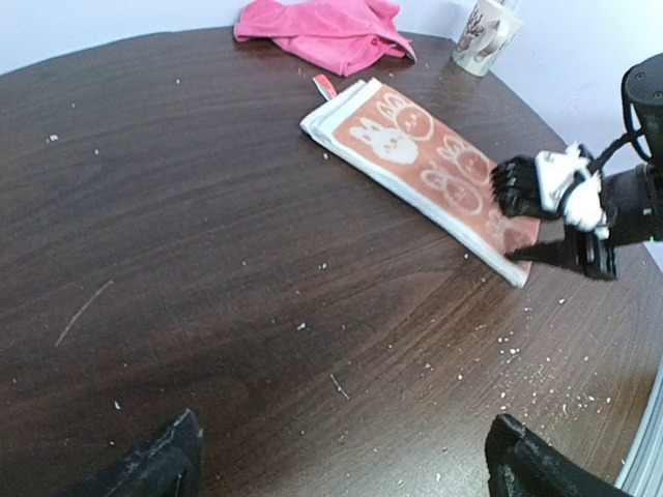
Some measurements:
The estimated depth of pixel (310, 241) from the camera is 0.248 m.
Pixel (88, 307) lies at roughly 0.174 m from the camera.
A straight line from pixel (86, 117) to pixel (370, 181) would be 0.274 m long.
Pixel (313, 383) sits 0.197 m from the camera.
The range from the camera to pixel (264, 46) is 0.383 m.
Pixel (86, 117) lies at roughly 0.244 m from the camera.
